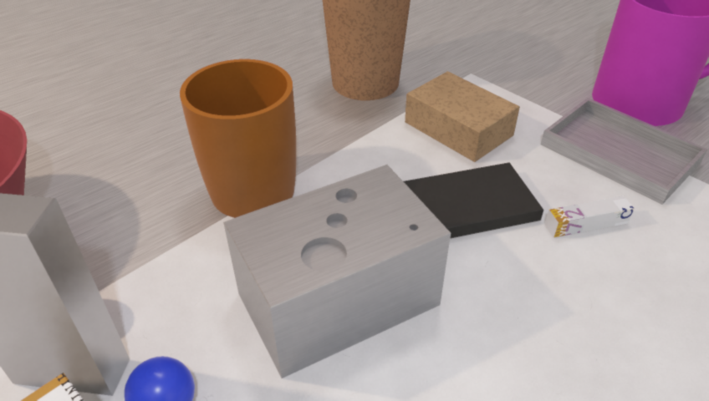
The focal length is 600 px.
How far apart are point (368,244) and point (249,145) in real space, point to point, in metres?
roughly 0.13 m

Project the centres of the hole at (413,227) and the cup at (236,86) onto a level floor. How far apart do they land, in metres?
roughly 0.17 m

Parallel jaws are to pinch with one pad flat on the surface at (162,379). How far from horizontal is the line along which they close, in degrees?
roughly 68°

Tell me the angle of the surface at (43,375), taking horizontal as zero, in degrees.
roughly 90°

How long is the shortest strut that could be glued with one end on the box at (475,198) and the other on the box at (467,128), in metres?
roughly 0.02 m

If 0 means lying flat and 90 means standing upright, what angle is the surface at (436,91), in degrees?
roughly 0°

